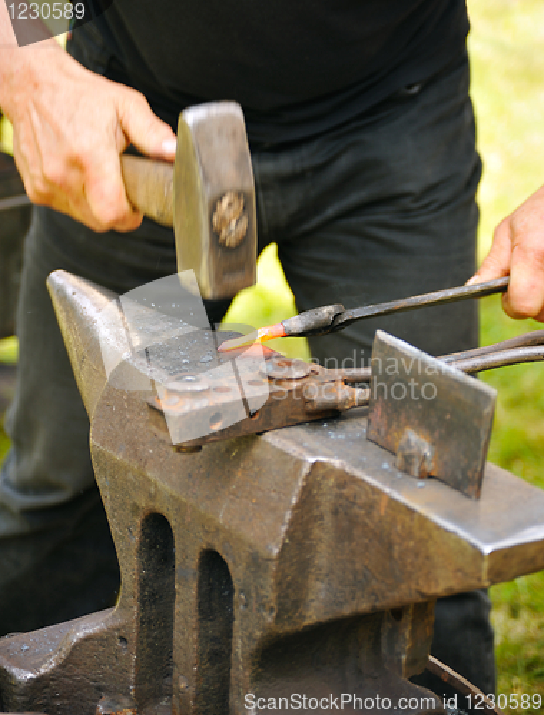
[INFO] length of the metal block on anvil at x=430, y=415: 12.6cm
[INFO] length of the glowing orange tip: 5.4cm
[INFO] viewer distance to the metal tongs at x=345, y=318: 94.3cm
